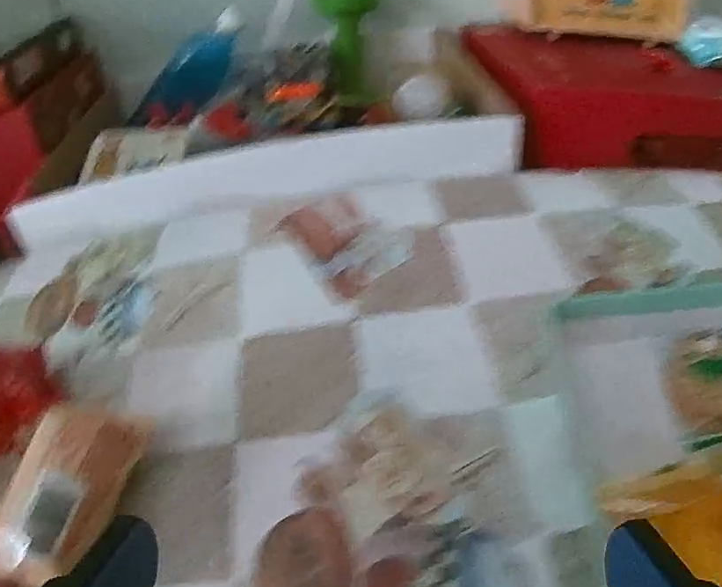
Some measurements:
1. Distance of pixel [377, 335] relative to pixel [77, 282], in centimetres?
Around 20.3 centimetres.
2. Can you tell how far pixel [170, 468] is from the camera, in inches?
Looks like 8.8 inches.
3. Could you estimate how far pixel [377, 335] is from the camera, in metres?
0.270 metres or so.
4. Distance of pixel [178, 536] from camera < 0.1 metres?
no
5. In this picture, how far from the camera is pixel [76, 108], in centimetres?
Close to 52.9 centimetres.
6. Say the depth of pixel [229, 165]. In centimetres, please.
I'd estimate 37.3 centimetres.
